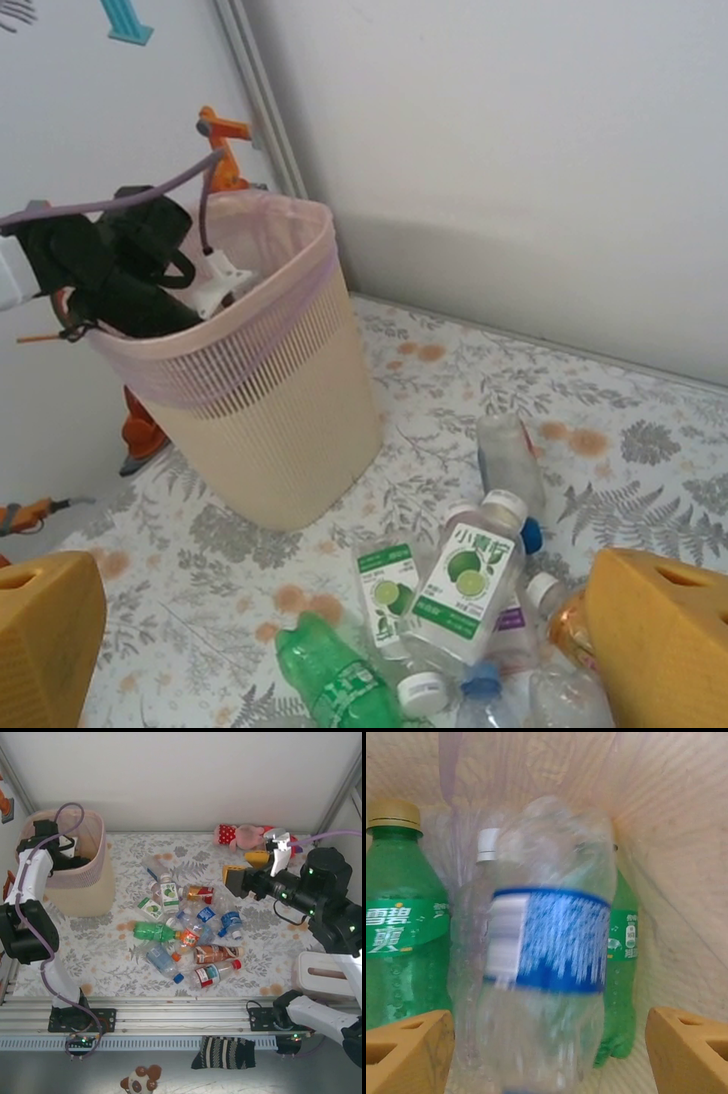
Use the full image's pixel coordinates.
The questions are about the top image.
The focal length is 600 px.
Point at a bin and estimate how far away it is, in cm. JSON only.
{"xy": [264, 395], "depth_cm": 55.9}
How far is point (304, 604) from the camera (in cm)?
60.3
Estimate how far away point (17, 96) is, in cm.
67.2
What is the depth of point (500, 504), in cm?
53.3
